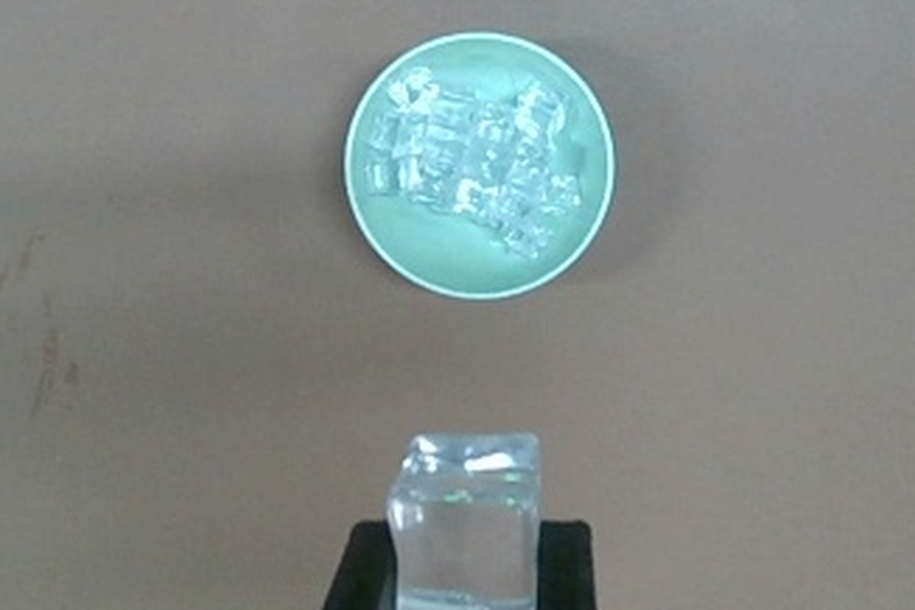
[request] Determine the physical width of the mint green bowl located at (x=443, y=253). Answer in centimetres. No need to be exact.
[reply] 14 cm
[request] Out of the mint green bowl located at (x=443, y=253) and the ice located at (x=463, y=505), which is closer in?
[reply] the ice
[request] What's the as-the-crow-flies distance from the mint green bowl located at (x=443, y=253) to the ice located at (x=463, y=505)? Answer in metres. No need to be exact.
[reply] 0.42 m
